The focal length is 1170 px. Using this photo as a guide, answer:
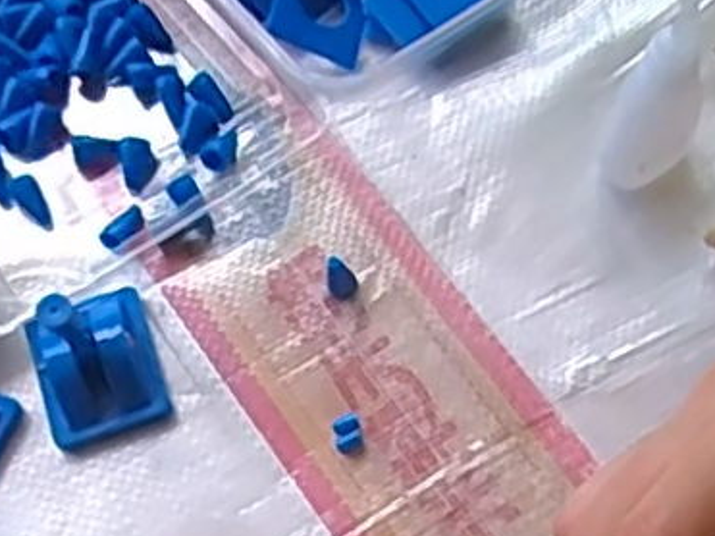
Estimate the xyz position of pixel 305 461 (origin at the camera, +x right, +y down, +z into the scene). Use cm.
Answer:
(-1.5, 5.7, 34.7)

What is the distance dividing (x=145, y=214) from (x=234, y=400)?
0.231 ft

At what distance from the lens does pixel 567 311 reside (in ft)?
1.19

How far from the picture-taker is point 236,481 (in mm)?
347

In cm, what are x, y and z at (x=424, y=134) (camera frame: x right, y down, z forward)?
(2.3, -4.5, 39.7)

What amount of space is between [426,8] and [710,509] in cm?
21.6

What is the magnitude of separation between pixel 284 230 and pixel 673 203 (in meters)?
0.13

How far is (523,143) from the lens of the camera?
39.2 centimetres

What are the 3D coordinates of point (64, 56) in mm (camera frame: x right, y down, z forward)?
(-95, -70, 414)

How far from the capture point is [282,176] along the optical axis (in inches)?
15.49

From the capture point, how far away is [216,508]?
344 mm

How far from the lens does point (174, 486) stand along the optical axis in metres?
0.35

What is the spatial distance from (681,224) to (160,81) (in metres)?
0.18

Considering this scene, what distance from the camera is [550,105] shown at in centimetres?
39.9

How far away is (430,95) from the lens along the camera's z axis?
404mm

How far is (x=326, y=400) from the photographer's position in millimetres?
354

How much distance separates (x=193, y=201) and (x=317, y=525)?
11.4 cm
